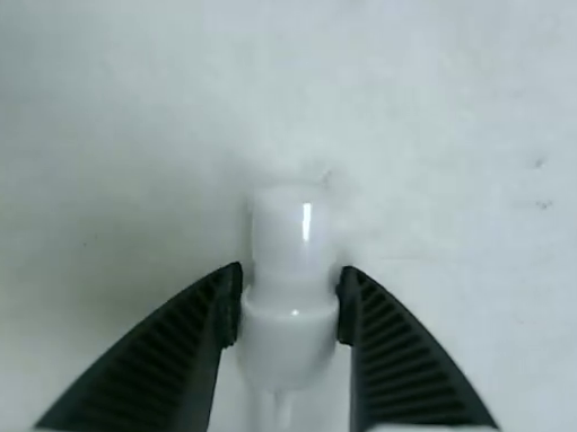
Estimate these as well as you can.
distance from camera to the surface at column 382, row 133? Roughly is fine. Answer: Depth: 5in.
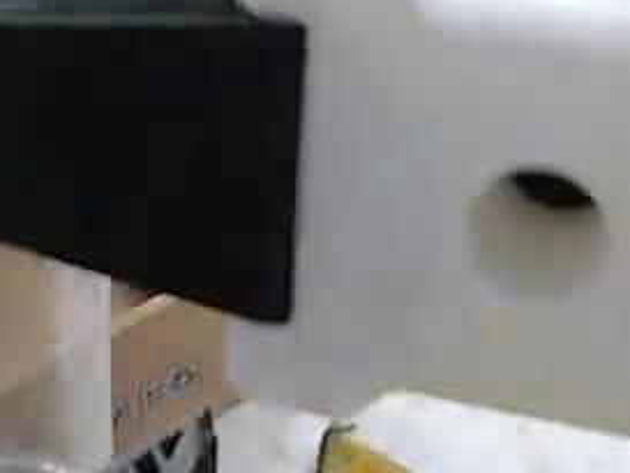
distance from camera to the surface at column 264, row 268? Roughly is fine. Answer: Depth: 3in.
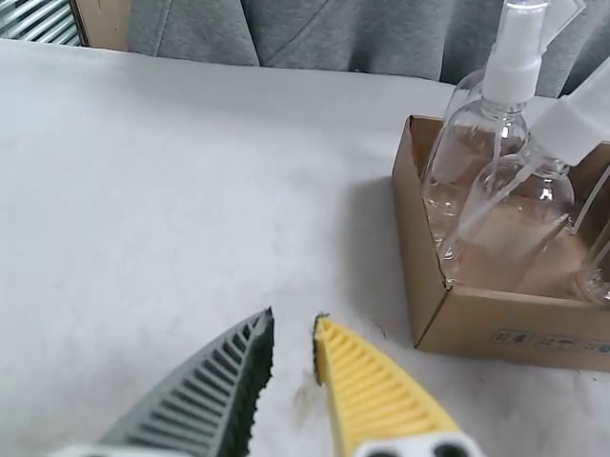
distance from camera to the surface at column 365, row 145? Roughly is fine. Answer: Depth: 13in.
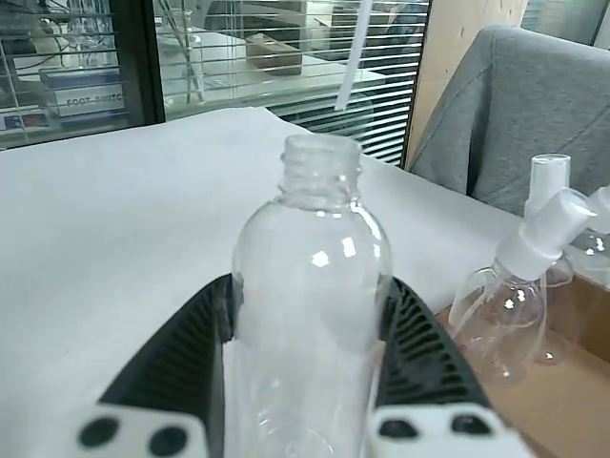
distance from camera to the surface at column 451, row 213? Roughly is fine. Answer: Depth: 20in.
